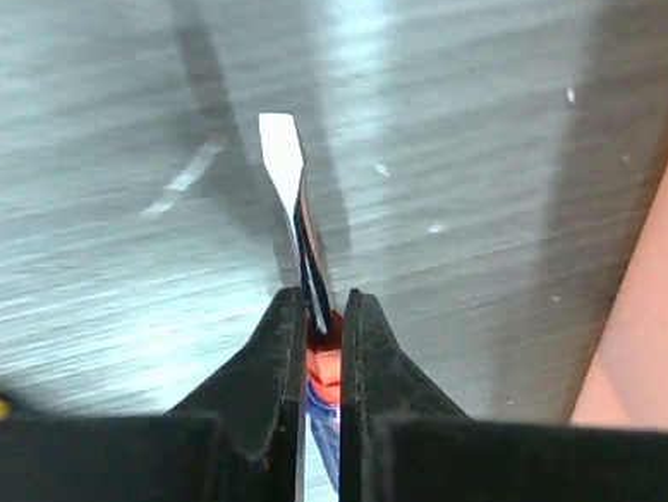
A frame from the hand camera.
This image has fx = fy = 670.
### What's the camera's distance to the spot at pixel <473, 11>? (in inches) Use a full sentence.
The picture puts the spot at pixel <473, 11> at a depth of 4.8 in.

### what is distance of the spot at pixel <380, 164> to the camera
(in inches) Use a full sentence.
The camera depth at the spot at pixel <380, 164> is 5.6 in.

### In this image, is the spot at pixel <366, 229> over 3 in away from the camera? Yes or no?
yes

